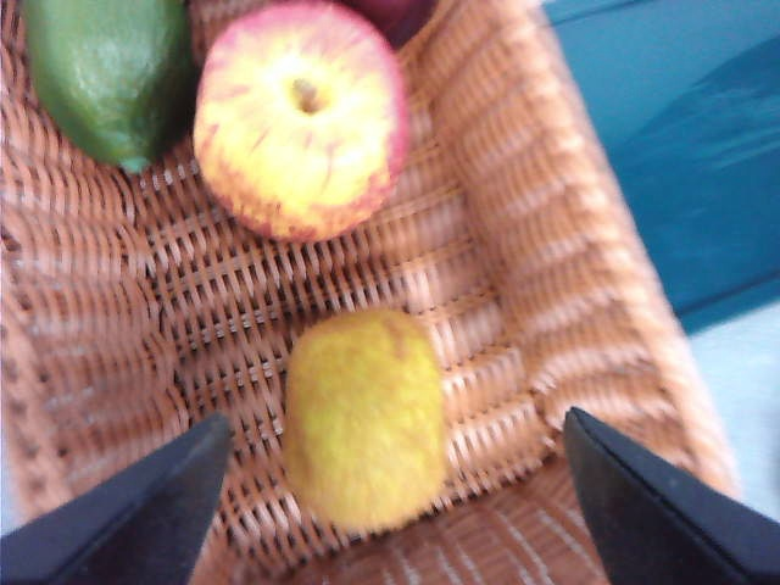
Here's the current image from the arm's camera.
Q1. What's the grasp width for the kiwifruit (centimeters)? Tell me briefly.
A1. roughly 5.2 cm

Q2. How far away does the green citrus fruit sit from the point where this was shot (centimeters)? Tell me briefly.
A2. It's about 17.9 cm away.

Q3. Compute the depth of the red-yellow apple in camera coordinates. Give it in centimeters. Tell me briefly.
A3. 16.4 cm or so.

